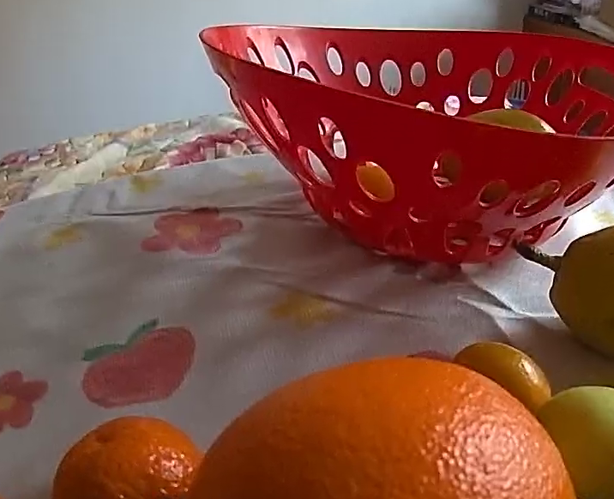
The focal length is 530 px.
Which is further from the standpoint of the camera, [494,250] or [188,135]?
[188,135]

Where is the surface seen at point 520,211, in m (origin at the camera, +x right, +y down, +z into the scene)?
(0.083, -0.017, 0.196)

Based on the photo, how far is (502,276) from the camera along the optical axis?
23.8cm

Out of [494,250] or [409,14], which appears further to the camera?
[409,14]

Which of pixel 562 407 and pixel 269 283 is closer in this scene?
pixel 562 407

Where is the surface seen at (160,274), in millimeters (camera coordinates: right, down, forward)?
(-71, 10, 250)

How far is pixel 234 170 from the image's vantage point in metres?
0.356

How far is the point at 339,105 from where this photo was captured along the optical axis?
0.171m

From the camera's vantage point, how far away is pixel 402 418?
0.074m

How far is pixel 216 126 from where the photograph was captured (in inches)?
49.50

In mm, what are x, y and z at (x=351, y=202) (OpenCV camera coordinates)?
(18, -20, 221)

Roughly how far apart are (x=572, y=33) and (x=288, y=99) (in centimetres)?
198.1

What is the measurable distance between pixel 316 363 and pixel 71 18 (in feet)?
6.575

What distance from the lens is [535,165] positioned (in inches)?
6.62

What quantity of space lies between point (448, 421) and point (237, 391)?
0.119 metres

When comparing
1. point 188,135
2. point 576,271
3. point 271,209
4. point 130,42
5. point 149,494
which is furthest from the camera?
point 130,42

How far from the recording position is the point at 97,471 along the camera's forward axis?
110 mm

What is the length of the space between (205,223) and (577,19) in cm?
194.7

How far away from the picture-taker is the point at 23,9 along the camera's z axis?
164.2 centimetres

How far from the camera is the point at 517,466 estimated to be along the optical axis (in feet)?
0.234

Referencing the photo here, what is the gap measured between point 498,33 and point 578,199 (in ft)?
0.632

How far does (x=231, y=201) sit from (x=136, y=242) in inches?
2.51

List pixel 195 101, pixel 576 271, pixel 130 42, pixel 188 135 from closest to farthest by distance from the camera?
pixel 576 271 < pixel 188 135 < pixel 130 42 < pixel 195 101
